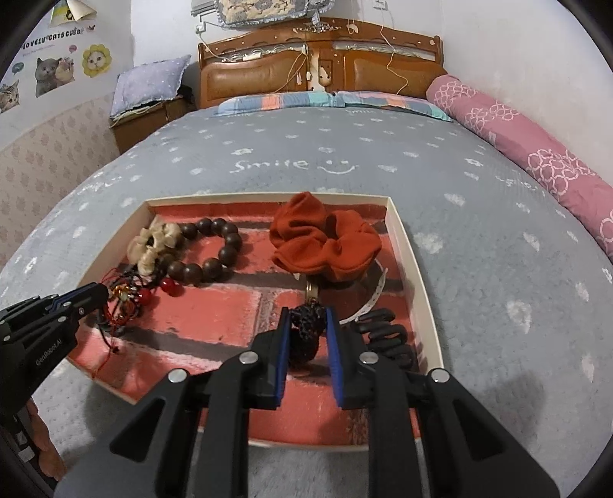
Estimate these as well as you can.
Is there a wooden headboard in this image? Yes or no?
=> yes
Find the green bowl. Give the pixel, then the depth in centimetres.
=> I don't see any green bowl in this image.
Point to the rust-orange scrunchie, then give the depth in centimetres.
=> (326, 241), 14.9 cm
